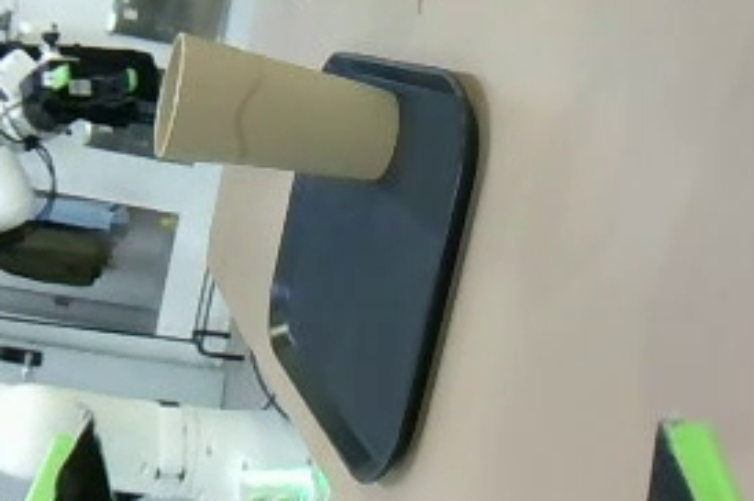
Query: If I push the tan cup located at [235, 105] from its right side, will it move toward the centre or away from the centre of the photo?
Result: away from the centre
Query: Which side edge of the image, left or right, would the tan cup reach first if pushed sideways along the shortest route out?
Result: left
